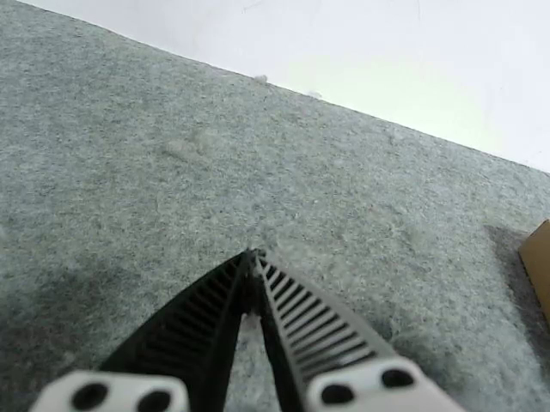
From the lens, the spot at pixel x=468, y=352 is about 9.7 in away.
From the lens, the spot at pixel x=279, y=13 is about 15.2 in away.
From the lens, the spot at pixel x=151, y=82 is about 14.3 in away.
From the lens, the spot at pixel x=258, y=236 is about 10.4 in away.
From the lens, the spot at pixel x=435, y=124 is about 17.6 in away.
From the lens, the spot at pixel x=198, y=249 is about 9.6 in away.
